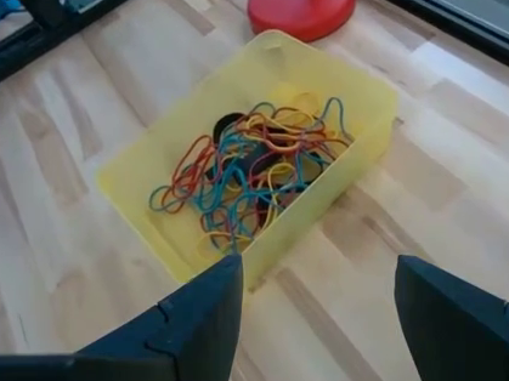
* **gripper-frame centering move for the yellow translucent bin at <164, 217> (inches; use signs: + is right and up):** -6, -4
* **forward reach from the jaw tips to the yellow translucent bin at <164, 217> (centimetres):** 30
